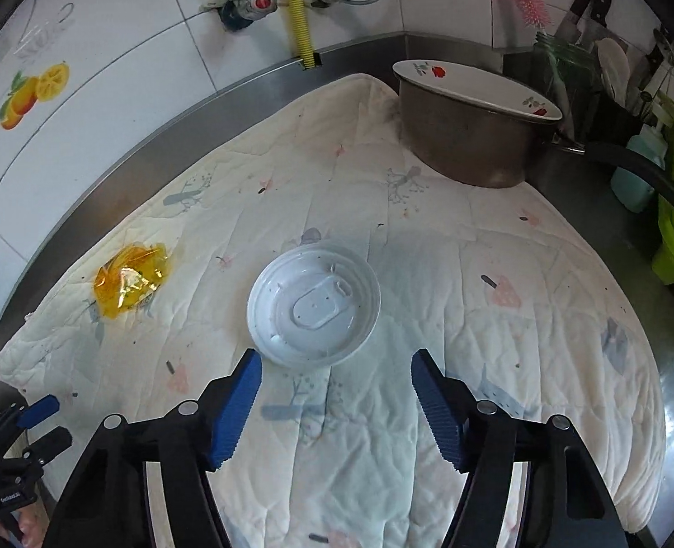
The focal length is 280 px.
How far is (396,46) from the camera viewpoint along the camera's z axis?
318 mm

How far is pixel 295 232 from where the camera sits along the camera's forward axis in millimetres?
257

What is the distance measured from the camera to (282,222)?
268 millimetres

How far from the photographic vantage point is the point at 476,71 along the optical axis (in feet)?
0.83

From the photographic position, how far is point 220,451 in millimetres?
62

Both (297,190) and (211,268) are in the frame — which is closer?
(211,268)

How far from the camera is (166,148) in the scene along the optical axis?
239 mm

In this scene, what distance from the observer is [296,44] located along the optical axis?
0.26m

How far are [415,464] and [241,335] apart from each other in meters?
0.16

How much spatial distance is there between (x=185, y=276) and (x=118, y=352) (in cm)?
11.6

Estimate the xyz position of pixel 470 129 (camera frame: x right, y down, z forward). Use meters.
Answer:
(0.115, -0.125, 0.197)

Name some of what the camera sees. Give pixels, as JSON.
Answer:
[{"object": "clear plastic lid", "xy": [314, 303]}]

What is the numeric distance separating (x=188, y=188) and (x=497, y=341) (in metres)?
0.34

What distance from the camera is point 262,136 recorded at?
0.975 ft

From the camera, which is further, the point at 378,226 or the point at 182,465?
the point at 378,226

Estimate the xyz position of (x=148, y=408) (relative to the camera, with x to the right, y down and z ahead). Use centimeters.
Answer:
(-16.6, 11.7, 18.2)

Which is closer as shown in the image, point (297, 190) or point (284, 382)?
point (284, 382)

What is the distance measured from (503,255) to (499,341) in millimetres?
76
